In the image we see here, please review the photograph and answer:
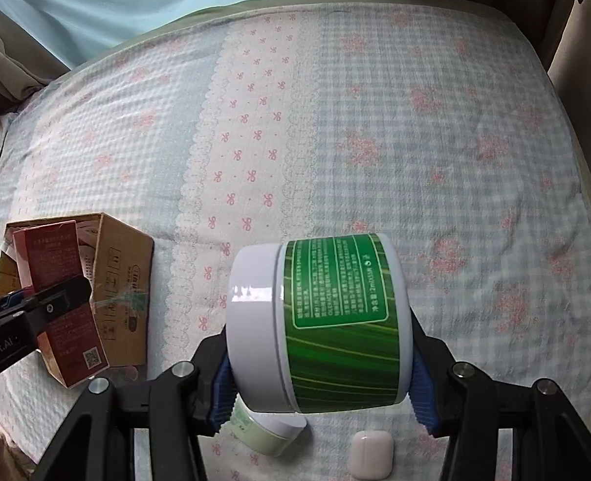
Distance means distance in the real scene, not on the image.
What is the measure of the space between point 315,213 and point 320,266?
0.245 m

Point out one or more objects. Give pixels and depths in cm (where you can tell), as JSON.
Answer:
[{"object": "red box", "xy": [52, 256]}, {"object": "carton", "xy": [123, 282], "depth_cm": 30.8}, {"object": "small white case", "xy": [370, 456], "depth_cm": 24.0}, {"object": "green jar", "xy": [320, 326], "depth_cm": 8.3}, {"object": "pale green tub", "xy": [267, 436], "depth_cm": 22.8}]

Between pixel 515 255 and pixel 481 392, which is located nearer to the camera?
pixel 481 392

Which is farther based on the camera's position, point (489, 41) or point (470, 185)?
point (489, 41)

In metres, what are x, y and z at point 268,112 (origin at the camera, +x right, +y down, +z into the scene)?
(-0.040, -0.177, 0.389)

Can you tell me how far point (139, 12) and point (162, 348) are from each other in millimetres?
1006

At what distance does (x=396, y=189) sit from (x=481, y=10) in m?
0.501

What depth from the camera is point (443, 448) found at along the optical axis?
231 millimetres

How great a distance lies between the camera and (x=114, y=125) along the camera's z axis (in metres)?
0.466

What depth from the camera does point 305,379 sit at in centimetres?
8.3

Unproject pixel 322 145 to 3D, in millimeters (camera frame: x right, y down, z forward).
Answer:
(33, -117, 357)

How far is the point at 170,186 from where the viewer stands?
39.1cm

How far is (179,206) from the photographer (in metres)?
0.380

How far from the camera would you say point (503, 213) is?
0.935 feet

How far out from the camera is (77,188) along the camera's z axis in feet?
1.453

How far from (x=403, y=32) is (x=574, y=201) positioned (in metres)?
0.377

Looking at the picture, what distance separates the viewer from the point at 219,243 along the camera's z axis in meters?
0.354

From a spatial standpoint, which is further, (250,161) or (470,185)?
(250,161)
